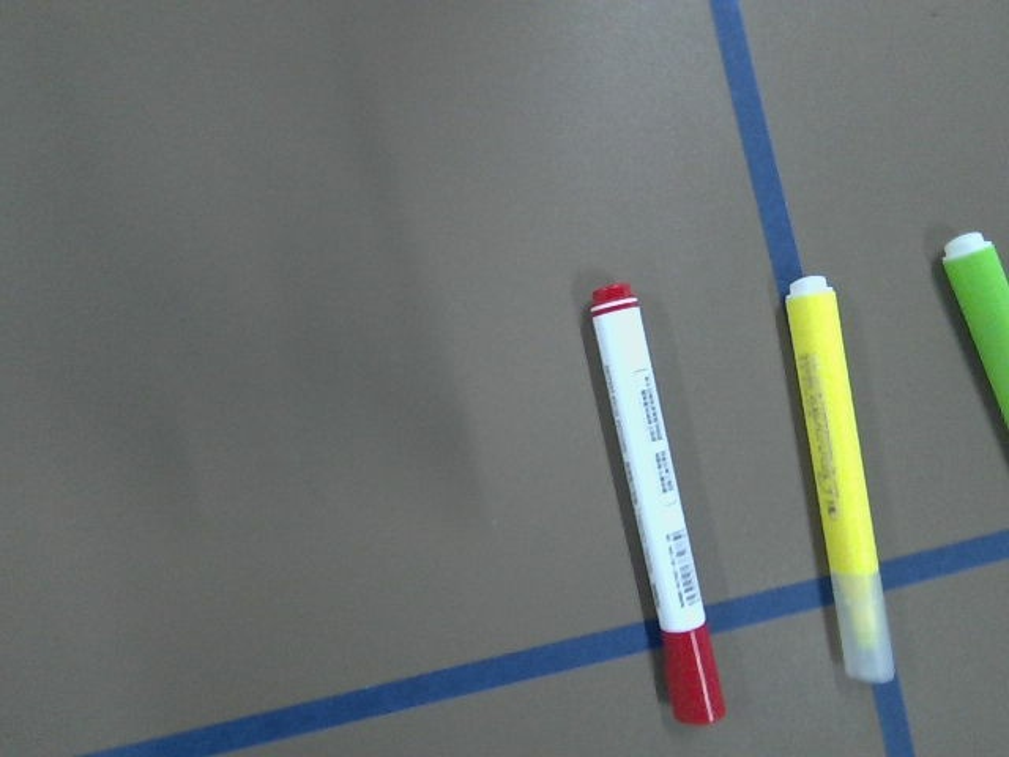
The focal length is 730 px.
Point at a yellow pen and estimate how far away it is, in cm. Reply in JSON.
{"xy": [811, 303], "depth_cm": 23.8}
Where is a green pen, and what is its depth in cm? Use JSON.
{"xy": [971, 264], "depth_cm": 24.1}
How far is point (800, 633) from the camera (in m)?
0.249
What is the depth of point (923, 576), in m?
0.251
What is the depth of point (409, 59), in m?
0.246
